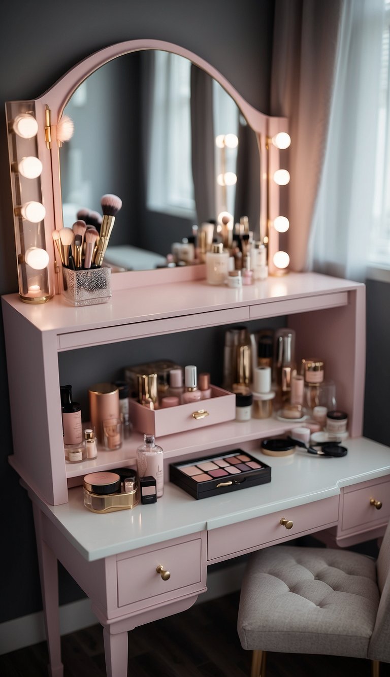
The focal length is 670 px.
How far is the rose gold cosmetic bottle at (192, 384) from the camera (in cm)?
192.8
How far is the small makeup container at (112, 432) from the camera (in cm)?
182.8
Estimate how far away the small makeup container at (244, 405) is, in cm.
203.3
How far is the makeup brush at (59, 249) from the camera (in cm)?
181.2
